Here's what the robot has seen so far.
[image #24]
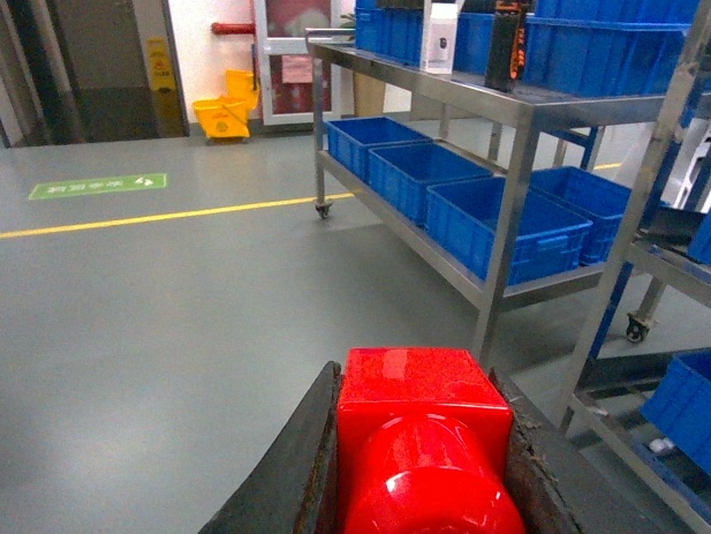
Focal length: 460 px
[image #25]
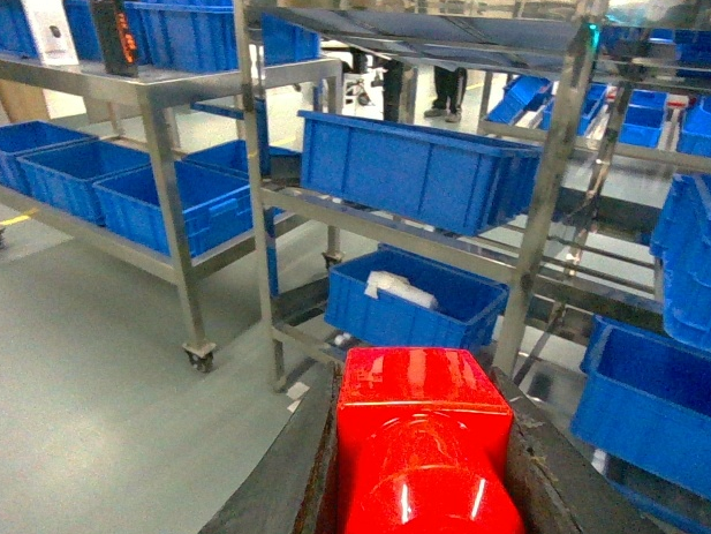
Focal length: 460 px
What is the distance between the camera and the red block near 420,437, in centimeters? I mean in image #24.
8 cm
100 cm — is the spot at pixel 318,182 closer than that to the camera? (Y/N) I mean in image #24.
N
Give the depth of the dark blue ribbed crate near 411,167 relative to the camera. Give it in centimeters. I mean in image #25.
94 cm
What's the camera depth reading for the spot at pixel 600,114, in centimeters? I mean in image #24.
107 cm
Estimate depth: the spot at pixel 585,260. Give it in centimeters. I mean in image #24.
142 cm
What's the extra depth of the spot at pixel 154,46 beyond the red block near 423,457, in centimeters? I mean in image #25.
137 cm
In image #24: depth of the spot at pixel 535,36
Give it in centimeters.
131 cm
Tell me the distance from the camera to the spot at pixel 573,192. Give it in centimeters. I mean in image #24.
176 cm
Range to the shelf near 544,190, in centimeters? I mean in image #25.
74 cm
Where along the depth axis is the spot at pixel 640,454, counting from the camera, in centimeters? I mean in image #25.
94 cm
